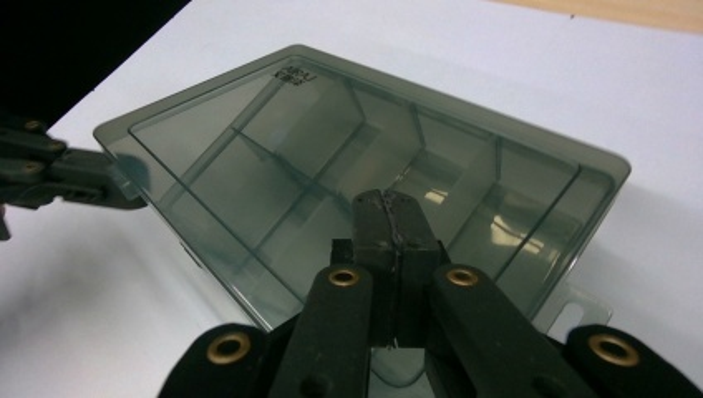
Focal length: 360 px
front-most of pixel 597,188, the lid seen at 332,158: pixel 597,188
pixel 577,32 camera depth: 22.3 centimetres
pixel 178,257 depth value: 24.5 centimetres
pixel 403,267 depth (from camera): 7.9 centimetres
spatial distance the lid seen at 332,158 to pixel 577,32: 17.2 centimetres
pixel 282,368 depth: 5.0 centimetres
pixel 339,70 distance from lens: 21.9 centimetres
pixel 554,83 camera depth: 21.2 centimetres
